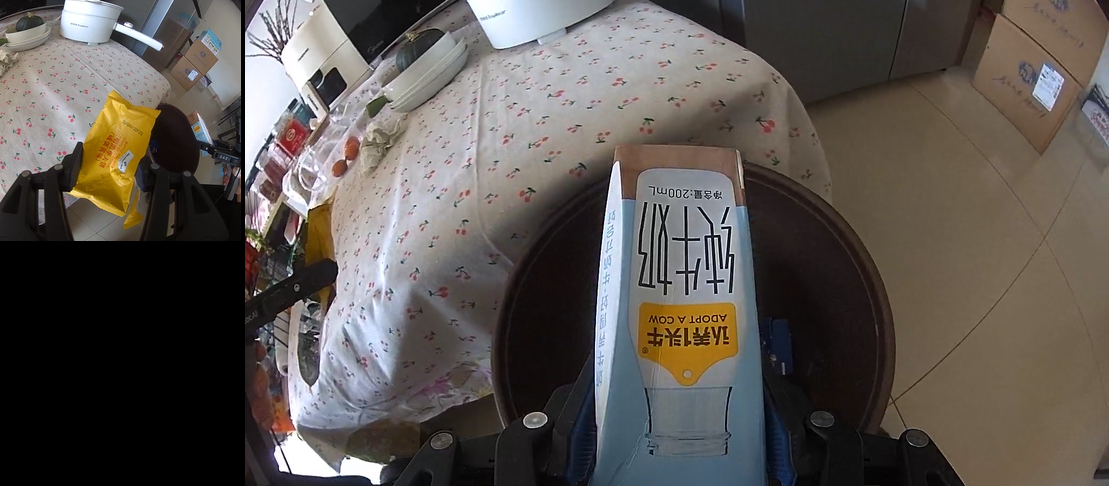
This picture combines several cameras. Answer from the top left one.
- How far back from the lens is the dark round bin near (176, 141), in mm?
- 437 millimetres
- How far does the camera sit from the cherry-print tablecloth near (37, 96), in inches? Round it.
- 7 inches
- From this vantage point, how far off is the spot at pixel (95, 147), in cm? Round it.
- 10 centimetres
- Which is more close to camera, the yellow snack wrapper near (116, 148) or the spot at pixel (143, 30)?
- The yellow snack wrapper near (116, 148)
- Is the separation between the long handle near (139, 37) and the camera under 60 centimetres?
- Yes
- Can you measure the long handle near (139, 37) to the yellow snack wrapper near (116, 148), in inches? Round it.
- 17 inches
